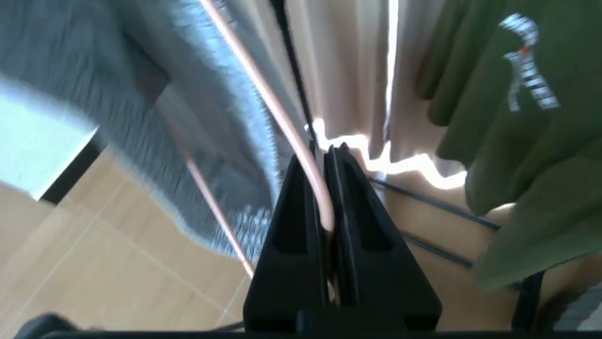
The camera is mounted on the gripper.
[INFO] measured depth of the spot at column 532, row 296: 924 mm
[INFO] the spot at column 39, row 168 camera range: 1689 mm
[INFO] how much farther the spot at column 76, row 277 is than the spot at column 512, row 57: 1034 mm
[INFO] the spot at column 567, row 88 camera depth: 355 mm
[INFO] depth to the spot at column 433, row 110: 758 mm
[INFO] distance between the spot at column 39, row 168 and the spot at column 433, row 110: 2016 mm
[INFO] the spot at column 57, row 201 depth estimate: 1767 mm
